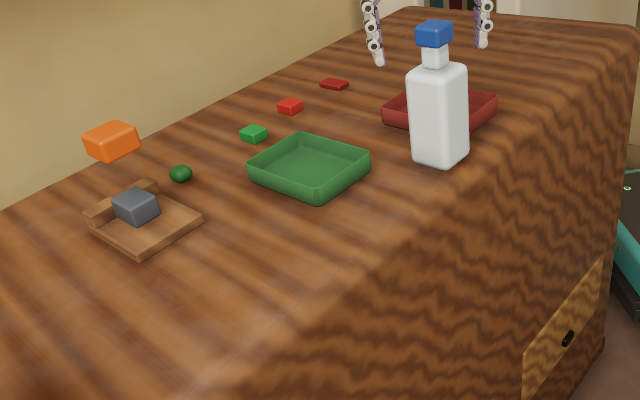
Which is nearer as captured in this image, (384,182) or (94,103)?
(384,182)

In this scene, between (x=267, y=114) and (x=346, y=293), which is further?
(x=267, y=114)

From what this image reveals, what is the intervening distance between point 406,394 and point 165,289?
362mm

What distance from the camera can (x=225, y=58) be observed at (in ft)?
4.726

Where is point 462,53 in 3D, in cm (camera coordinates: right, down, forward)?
(26.3, -27.0, 112.8)

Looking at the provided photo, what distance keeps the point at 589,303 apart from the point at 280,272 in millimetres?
926

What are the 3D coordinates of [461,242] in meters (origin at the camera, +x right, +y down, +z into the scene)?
(0.189, 0.057, 0.818)

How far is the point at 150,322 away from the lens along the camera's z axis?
24.80 inches

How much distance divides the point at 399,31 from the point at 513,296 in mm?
605

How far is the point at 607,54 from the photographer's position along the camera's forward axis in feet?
3.426

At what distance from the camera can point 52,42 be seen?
114.4 centimetres

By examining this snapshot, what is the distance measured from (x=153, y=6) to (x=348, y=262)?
2.796ft

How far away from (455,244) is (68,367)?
0.485 meters

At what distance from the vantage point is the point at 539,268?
3.479 ft

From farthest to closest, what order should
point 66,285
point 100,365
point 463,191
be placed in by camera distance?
point 463,191, point 66,285, point 100,365

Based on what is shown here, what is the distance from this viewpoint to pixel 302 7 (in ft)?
5.157

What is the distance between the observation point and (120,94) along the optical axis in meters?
1.272

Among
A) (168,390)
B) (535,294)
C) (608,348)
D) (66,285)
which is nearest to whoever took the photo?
(168,390)

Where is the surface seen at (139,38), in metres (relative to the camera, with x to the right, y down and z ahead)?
(-0.374, -0.335, 1.268)

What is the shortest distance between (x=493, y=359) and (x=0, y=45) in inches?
39.80

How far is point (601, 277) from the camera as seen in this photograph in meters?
1.361

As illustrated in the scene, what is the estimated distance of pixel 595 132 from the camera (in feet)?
3.531

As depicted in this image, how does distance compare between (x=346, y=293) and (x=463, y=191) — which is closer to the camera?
(x=346, y=293)
